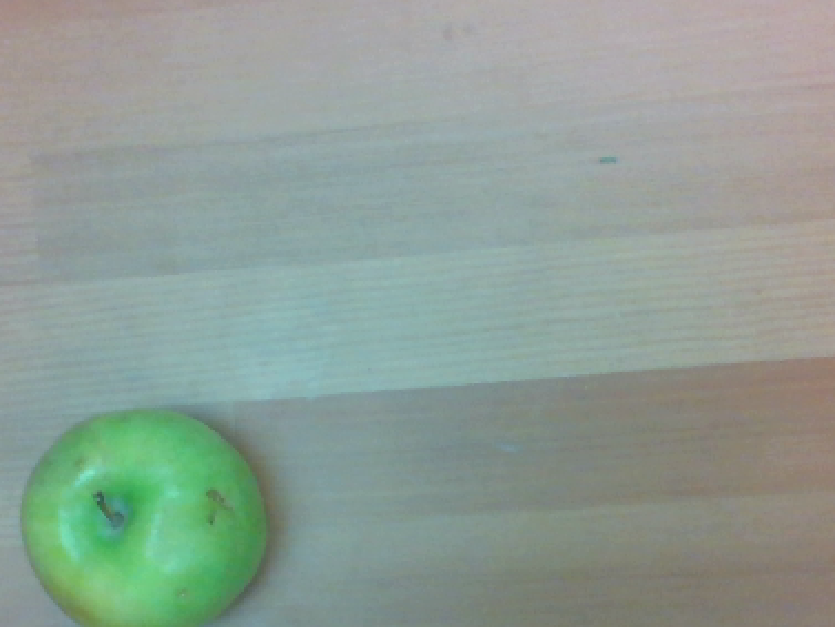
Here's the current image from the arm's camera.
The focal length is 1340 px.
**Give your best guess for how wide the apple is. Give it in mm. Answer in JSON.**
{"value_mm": 72}

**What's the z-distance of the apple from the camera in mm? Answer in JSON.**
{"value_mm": 404}

